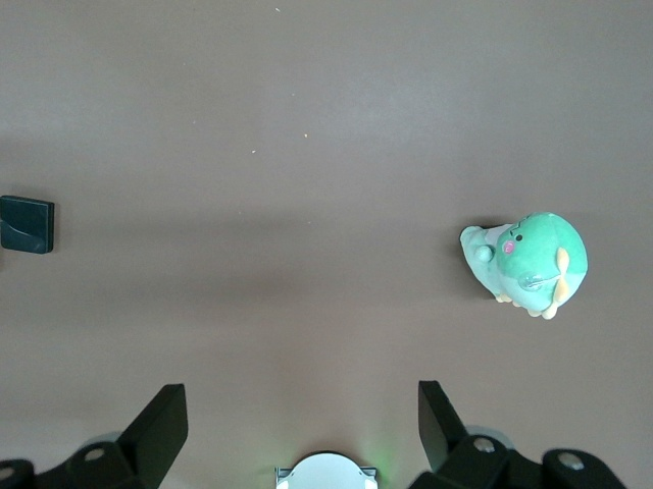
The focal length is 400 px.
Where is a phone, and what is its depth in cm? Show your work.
Location: (28, 225)
Edge pixels: (27, 198), (27, 252)
Size in pixels = 252 − 198 = 54 px
True size ≈ 8.6 cm
Depth = focal length × true size / size in pixels = 400 × 8.6 / 54 = 63.7 cm
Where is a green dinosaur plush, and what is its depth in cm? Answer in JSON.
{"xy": [525, 260], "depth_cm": 47.3}
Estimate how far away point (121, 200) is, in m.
0.618
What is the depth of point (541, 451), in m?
0.727
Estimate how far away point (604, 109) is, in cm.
59.1
